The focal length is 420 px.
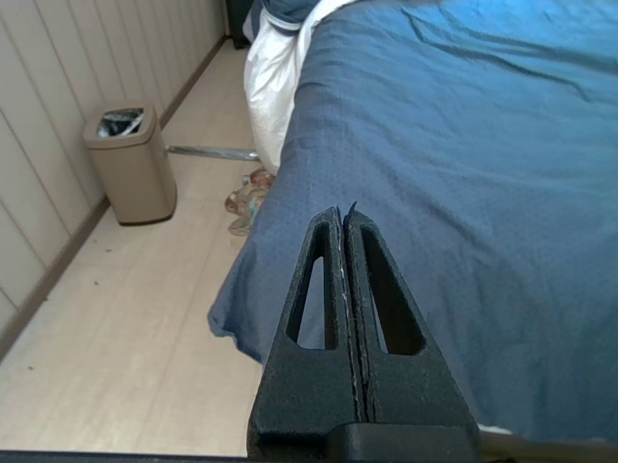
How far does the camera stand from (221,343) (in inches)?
41.73

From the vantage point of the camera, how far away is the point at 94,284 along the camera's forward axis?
3.910ft

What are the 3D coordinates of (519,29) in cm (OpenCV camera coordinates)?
(38.5, -37.1, 77.2)

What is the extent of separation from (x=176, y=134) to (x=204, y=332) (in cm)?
93.2

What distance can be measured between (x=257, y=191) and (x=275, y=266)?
960mm

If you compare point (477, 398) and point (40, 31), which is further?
point (40, 31)

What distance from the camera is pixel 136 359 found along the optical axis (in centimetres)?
103.4

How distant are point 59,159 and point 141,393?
682 millimetres

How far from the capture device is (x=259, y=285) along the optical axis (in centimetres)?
45.6

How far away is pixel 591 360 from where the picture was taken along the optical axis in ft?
1.338

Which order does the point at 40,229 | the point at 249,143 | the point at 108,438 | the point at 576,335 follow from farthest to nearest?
1. the point at 249,143
2. the point at 40,229
3. the point at 108,438
4. the point at 576,335

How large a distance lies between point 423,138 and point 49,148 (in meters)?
1.044

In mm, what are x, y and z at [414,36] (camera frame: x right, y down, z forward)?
(185, -341, 737)

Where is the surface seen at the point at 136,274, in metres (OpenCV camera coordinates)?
(-0.500, 0.127, 1.208)

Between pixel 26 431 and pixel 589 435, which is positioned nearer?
pixel 589 435

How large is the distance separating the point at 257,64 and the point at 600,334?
2.952 ft

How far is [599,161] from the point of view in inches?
18.50

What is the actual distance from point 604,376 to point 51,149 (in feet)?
4.165

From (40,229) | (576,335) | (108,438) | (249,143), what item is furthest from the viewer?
(249,143)

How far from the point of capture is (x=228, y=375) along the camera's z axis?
3.276 ft

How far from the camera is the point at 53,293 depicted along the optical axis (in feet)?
3.873

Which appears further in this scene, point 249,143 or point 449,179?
point 249,143

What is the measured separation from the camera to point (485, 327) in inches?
16.61
